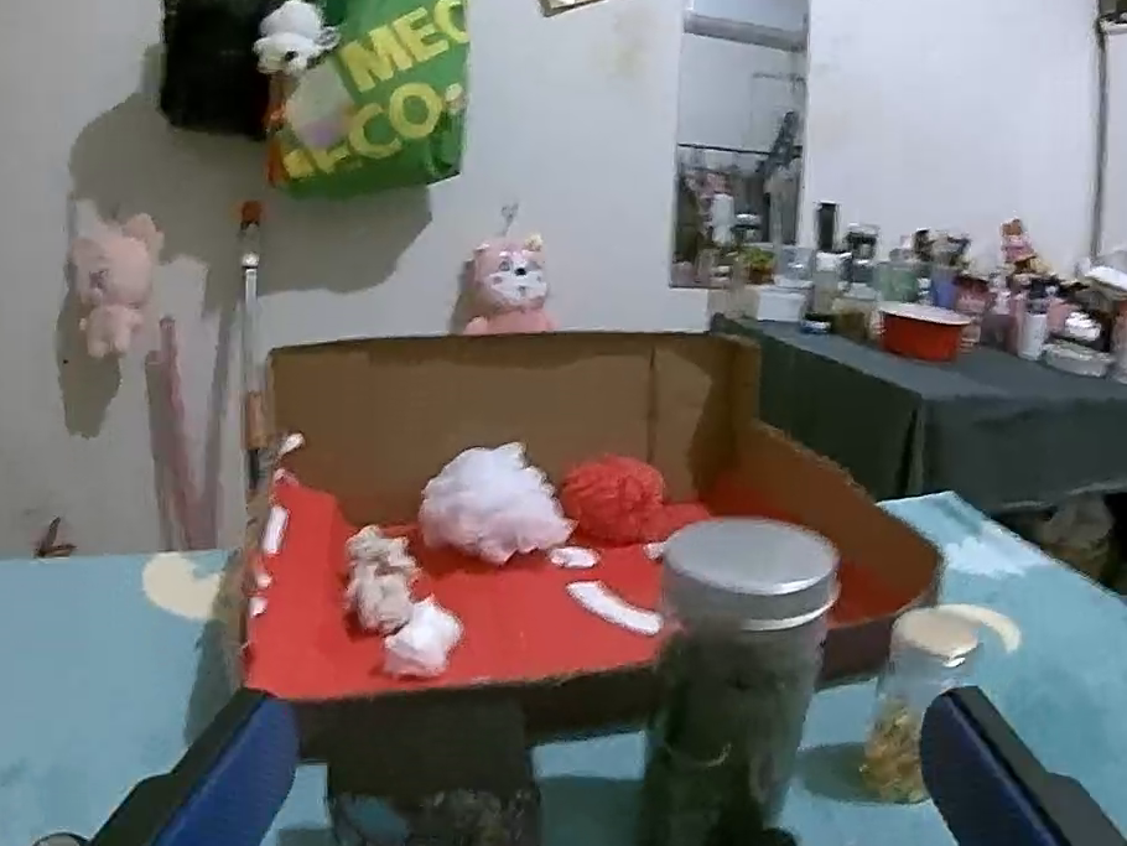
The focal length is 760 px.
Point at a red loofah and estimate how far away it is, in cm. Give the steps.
Position in the image: (614, 494)
Edges: (601, 456), (628, 544)
Apparent size = sqrt((628 - 601)^2 + (544 - 456)^2) = 92 px
Physical size ≈ 6.6 cm
Depth = focal length * physical size / apparent size = 760 * 6.6 / 92 = 54.5 cm
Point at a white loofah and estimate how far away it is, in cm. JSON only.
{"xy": [494, 504], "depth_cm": 47.4}
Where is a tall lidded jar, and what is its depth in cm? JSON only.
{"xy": [748, 709], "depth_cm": 23.3}
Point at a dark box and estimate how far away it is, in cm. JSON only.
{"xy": [435, 814], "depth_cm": 21.8}
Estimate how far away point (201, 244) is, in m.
1.212
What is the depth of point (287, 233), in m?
1.259
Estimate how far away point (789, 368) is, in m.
1.258
